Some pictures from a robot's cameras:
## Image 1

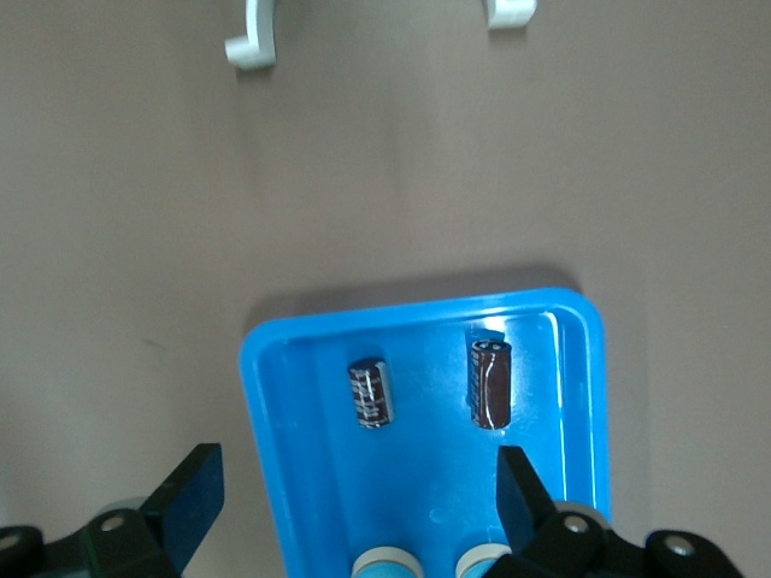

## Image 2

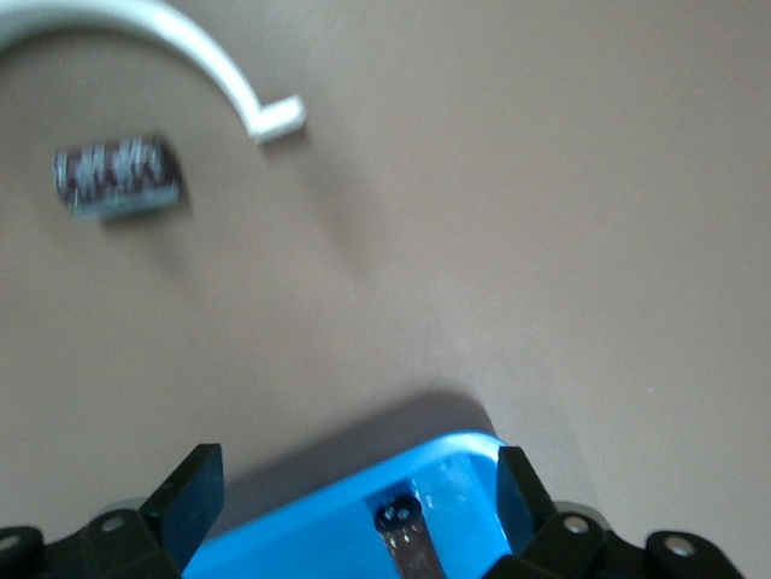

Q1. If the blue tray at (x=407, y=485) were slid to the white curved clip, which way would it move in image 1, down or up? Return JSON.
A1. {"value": "up"}

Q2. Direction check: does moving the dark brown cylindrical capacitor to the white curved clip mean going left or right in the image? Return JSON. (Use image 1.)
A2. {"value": "left"}

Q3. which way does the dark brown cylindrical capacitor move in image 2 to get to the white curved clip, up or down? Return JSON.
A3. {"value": "up"}

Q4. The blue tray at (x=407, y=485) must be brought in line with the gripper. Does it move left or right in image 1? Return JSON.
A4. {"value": "left"}

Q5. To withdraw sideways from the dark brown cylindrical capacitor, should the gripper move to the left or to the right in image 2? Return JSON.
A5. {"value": "left"}

